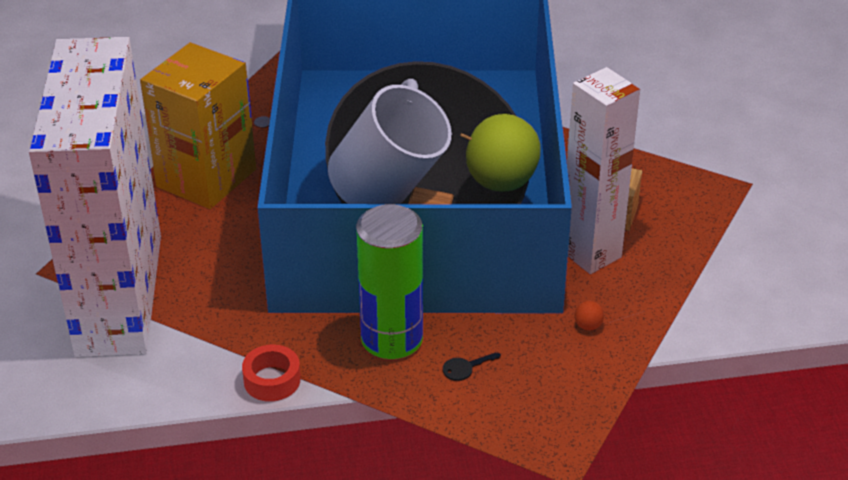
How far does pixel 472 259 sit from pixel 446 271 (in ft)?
0.09

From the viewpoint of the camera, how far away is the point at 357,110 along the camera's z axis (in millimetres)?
1357

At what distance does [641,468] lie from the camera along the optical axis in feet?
6.96

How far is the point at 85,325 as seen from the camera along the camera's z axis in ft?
4.01

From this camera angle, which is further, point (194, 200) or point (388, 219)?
point (194, 200)

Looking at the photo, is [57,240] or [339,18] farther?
[339,18]

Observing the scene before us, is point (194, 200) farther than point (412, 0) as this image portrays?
No

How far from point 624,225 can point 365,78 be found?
27.1cm

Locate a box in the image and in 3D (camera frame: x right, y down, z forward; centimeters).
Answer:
(199, 124), at (-20.5, -10.5, 133.1)

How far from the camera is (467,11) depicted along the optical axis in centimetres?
152.2

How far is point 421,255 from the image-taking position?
3.898 feet

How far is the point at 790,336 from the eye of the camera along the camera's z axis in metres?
1.26

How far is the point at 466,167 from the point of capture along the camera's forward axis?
54.85 inches

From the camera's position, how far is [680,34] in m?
1.63

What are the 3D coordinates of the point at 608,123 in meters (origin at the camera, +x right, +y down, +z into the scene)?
(0.154, -0.097, 1.218)

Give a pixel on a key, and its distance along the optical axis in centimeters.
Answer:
(464, 366), 123.3 centimeters

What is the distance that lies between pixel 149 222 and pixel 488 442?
367mm

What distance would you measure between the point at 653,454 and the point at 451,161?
0.90 meters

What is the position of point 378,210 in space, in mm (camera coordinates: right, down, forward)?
(-37, -24, 1185)
